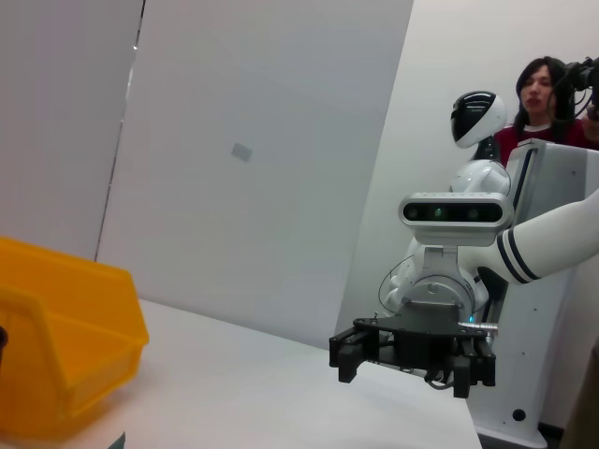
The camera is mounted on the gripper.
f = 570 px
the spot at pixel <252, 84> depth from viewpoint	87 centimeters
depth order the spot at pixel <294, 268> vs the spot at pixel <395, 137> - farther	the spot at pixel <395, 137>
range the spot at pixel <226, 126> to the spot at pixel <395, 137>	193 centimeters
the spot at pixel <517, 430> depth from viewpoint	204 centimeters
distance camera to the spot at pixel <226, 126>	88 centimeters
Euclidean the spot at pixel <252, 84>–the spot at pixel <294, 268>	29 centimeters
farther of the spot at pixel <546, 208> and the spot at pixel <43, 152>	the spot at pixel <546, 208>
point-to-point distance the spot at pixel <517, 430>–the spot at pixel <43, 152>	190 centimeters
